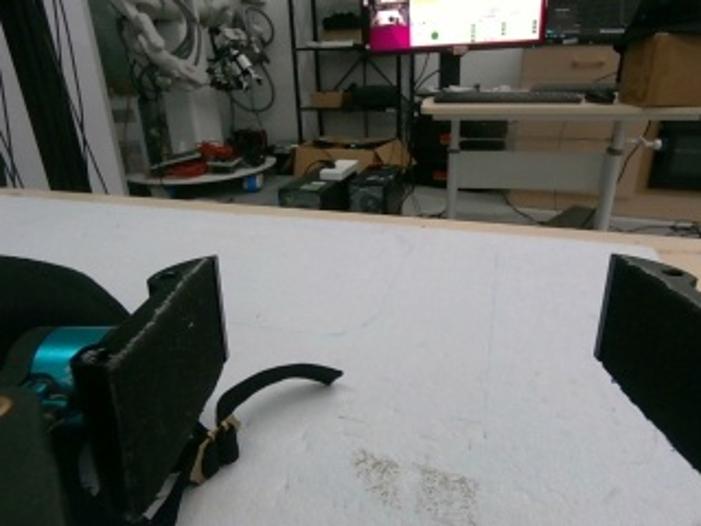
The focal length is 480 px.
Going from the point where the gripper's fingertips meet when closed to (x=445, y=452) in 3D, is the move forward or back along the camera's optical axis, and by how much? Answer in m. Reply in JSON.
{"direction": "forward", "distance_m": 0.087}

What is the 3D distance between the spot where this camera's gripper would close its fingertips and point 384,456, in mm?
114

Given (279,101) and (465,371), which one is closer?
(465,371)

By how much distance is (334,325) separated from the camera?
0.971 feet

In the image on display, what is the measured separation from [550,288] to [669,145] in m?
2.537

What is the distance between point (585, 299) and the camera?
31.5 cm

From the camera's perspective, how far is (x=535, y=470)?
0.188 meters

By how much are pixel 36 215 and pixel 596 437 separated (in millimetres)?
581

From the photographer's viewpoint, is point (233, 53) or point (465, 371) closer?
point (465, 371)

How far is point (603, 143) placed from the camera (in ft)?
7.763

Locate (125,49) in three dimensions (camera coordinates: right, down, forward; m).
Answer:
(-1.297, -1.237, 2.763)

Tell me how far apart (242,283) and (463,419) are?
200 mm

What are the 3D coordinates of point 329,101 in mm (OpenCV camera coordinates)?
(-137, -1076, 3177)

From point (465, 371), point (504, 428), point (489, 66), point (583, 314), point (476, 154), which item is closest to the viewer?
point (504, 428)

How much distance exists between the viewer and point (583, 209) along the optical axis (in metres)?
2.428

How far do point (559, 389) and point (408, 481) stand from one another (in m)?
0.096

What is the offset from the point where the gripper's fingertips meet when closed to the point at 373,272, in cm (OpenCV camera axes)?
(0.6, 0.1, 25.4)

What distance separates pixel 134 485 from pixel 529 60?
264.2cm

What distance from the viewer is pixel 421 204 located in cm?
266.1

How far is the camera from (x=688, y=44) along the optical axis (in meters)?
1.202

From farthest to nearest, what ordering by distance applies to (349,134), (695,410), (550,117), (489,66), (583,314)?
(349,134) → (489,66) → (550,117) → (583,314) → (695,410)

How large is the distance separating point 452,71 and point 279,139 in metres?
2.085

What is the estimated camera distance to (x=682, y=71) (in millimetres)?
1226

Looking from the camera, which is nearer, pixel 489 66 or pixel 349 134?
pixel 489 66

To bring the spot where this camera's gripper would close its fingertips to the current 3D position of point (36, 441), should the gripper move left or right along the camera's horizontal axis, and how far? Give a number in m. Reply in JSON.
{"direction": "left", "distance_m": 0.045}

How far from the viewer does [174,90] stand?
296.8 cm

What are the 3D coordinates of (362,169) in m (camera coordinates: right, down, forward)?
(0.052, -0.393, 2.010)
